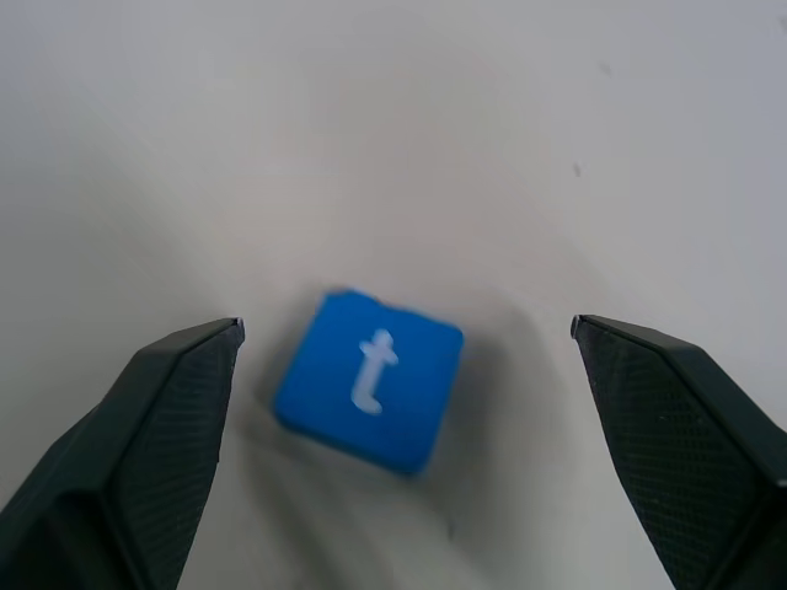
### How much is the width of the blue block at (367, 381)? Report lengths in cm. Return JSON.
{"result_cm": 3.2}

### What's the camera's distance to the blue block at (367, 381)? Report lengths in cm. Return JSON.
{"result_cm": 9.8}

